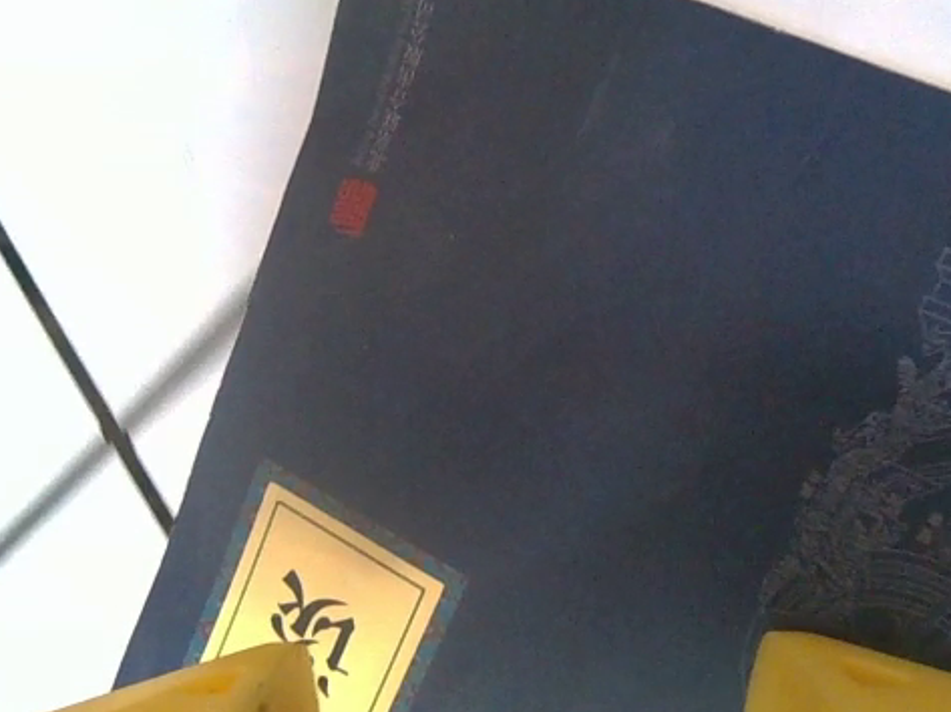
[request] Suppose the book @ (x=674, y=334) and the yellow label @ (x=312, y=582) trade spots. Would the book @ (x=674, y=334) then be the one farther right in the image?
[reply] no
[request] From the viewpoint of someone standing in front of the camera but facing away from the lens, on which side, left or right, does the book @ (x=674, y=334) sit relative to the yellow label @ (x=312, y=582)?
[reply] right
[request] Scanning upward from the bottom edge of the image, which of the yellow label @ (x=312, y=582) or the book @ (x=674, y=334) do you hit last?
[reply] the book
